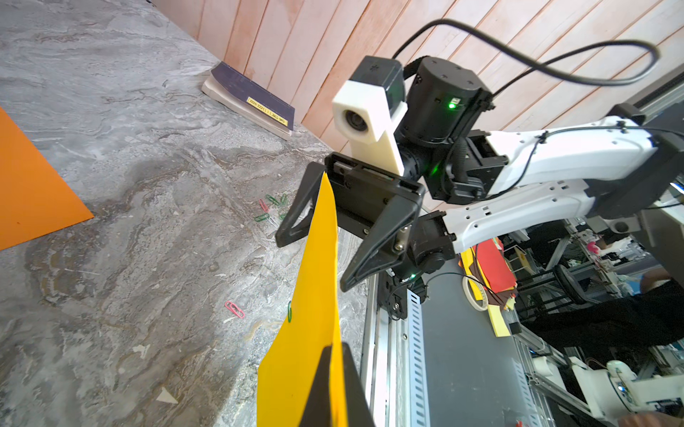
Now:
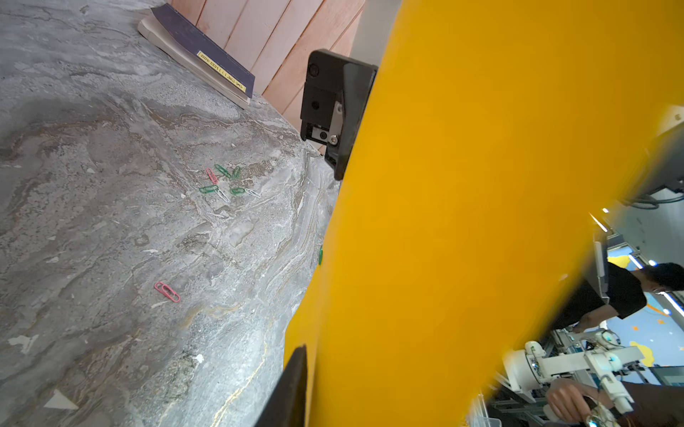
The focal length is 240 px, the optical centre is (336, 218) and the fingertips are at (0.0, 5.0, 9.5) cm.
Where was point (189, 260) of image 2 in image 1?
[249, 281]
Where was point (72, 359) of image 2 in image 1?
[171, 364]
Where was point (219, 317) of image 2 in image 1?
[275, 330]
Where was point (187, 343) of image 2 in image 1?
[251, 353]
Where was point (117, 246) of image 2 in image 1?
[196, 273]
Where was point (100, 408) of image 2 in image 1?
[192, 404]
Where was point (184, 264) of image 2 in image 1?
[246, 285]
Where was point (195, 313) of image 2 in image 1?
[256, 327]
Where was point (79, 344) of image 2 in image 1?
[175, 352]
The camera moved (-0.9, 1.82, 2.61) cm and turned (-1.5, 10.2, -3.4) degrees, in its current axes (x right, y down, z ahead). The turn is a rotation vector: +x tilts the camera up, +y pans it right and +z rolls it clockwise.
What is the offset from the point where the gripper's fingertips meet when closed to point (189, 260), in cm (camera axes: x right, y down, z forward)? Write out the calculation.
Same point in image 1: (249, 281)
Lens distortion: small, but non-square pixels can throw off triangulation
Depth by eye ≈ 27.6 cm
Right of the camera ≈ -16.8 cm
Down from the camera ≈ 4.6 cm
From the fingertips = (right, down, depth) − fingertips = (-16.8, 4.6, 27.6) − (0.0, 5.0, 9.5) = (-16.8, -0.4, 18.1) cm
Is that point where the fingertips would close? no
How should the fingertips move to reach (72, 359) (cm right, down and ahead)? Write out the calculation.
Same point in image 1: (171, 364)
Lens distortion: small, but non-square pixels can throw off triangulation
Depth by eye ≈ 18.4 cm
Right of the camera ≈ -20.3 cm
Down from the camera ≈ 10.2 cm
From the fingertips = (right, down, depth) − fingertips = (-20.3, 10.2, 18.4) − (0.0, 5.0, 9.5) = (-20.3, 5.2, 8.9) cm
Is that point where the fingertips would close? no
